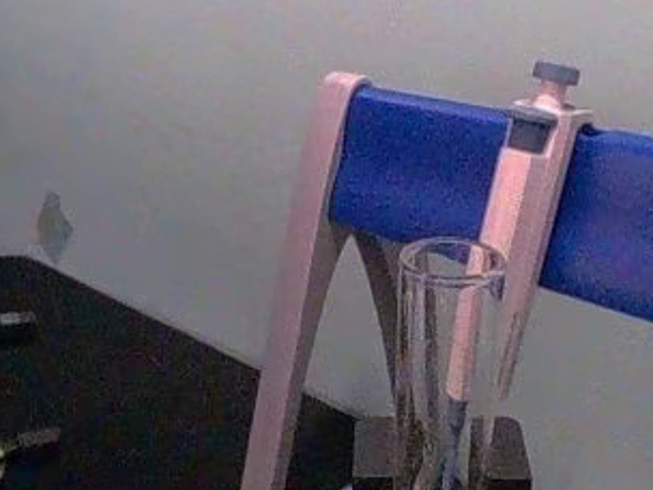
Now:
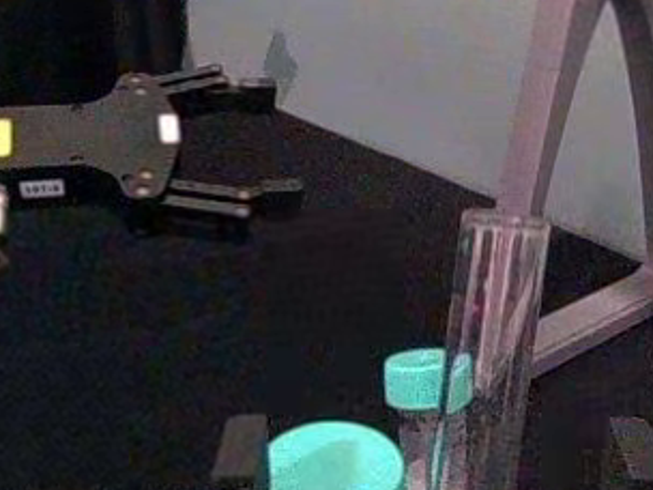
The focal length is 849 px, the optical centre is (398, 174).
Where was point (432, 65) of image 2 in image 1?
[205, 242]
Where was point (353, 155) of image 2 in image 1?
[127, 325]
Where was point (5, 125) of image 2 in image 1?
out of view
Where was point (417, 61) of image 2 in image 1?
[190, 236]
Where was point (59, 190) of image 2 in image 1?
out of view
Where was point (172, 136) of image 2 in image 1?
out of view
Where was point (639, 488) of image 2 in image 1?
on the gripper
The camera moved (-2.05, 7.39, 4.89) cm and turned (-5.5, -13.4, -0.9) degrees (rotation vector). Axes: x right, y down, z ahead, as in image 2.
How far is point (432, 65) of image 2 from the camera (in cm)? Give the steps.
Same point in image 1: (205, 242)
Lens distortion: small
Without the rotation = (205, 242) rotated by (5.5, 13.4, 0.9) degrees = (407, 158)
Disparity in y = 158 - 65 = 93 px
Pixels from centre = 158 - 174 = -16 px
Depth = (focal length × move down - pixels from centre × move ahead) / disparity = (849 × 7.39 - (-16) × 4.89) / 93 = (6274.11 - (-78.24)) / 93 = 6352.35 / 93 = 68.3 cm
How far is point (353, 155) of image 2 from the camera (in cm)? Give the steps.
Same point in image 1: (127, 325)
Lens distortion: small
Without the rotation = (127, 325) rotated by (5.5, 13.4, 0.9) degrees = (335, 234)
Disparity in y = 234 - 155 = 79 px
Pixels from centre = 234 - 174 = 60 px
Depth = (focal length × move down - pixels from centre × move ahead) / disparity = (849 × 7.39 - 60 × 4.89) / 79 = (6274.11 - 293.4) / 79 = 5980.71 / 79 = 75.7 cm
